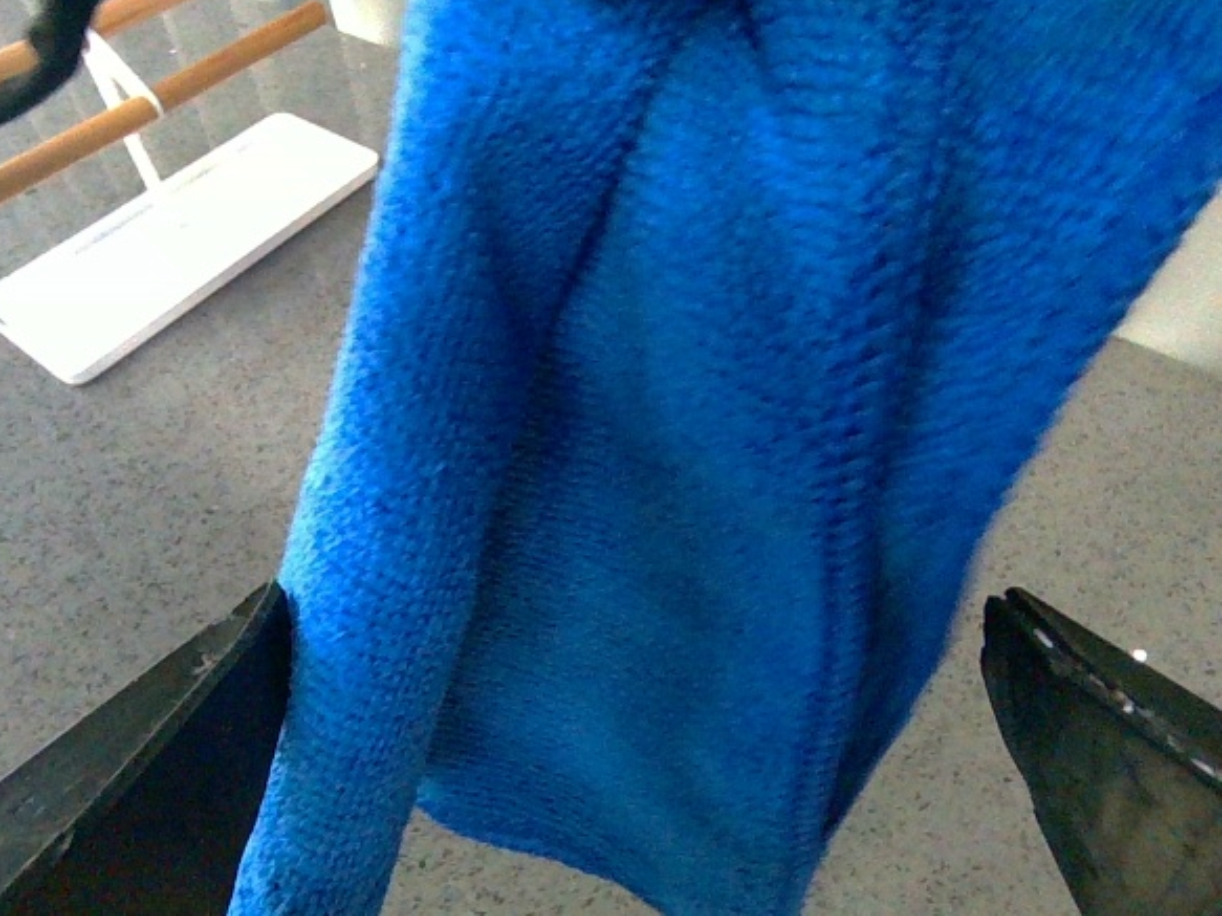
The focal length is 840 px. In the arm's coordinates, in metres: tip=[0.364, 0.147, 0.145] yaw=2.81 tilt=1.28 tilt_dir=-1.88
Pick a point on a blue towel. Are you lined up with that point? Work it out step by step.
Blue towel: at (768, 219)
Spot straight below the gripper: (616, 647)
Offset right in the image ≈ 0.014 m
Offset up in the image ≈ 0.010 m
Image right, in the arm's axes = (cos(yaw), sin(yaw)) = (cos(2.81), sin(2.81)) = (-0.946, 0.326)
Image up, in the arm's axes = (-sin(yaw), cos(yaw)) = (-0.326, -0.946)
Move = offset right × image right + offset up × image up = 0.014 × (-0.946, 0.326) + 0.010 × (-0.326, -0.946) = (-0.017, -0.005) m
New position = tip + move = (0.364, 0.147) + (-0.017, -0.005) = (0.347, 0.142) m
Distance to move = √((-0.017)² + (-0.005)²) = 0.018 m
Lined up (within 0.02 m)? 0.018 < 0.02, so yes
